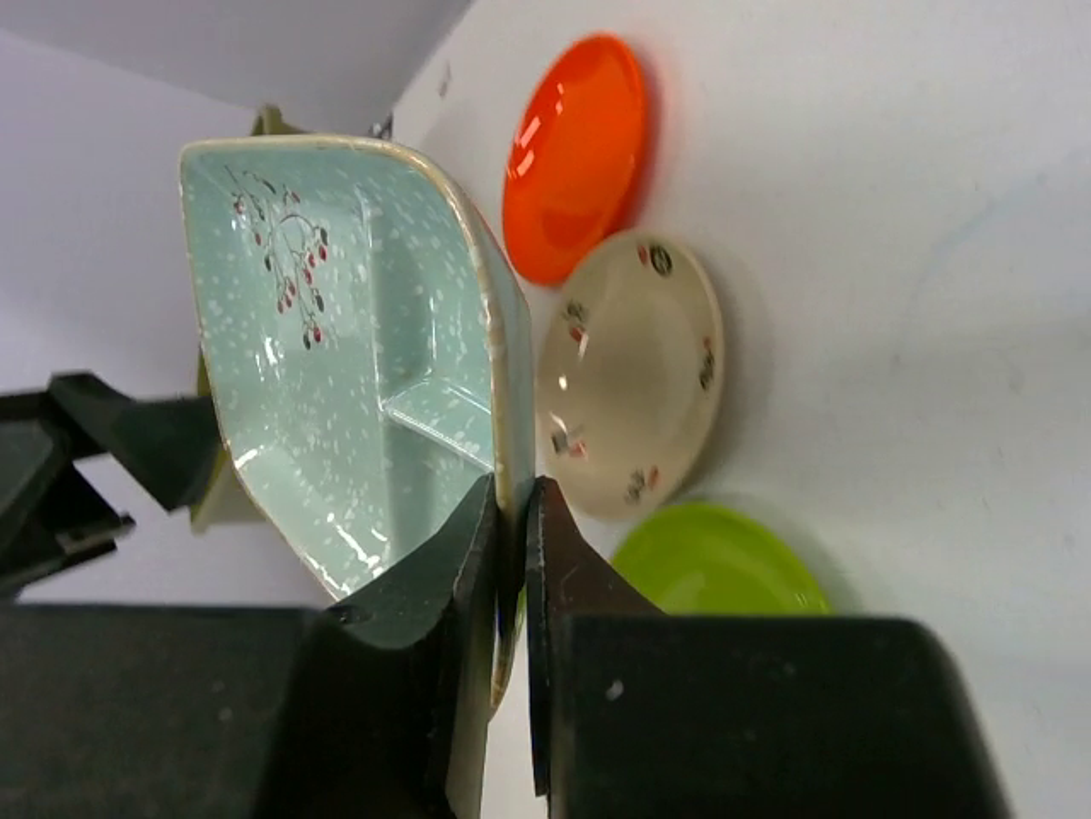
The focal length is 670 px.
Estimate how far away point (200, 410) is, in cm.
33.0
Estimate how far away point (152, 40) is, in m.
0.708
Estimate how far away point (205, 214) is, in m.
0.251
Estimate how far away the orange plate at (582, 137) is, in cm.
39.0
